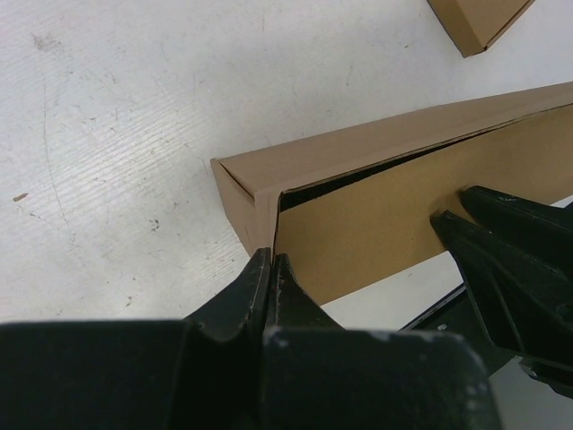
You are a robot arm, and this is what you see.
proximity winner pixel (x=456, y=318) vs pixel (x=96, y=246): Pixel (x=96, y=246)
line length pixel (x=456, y=318) to pixel (x=96, y=246): 0.436 m
pixel (x=125, y=74) depth (from camera): 0.305 m
